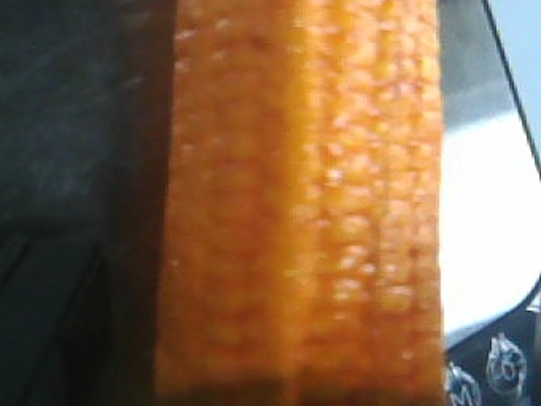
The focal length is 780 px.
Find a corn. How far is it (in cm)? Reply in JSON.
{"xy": [299, 336], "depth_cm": 10.1}
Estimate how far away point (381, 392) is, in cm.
10.3
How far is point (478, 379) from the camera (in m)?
0.183
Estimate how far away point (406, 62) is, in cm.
11.5
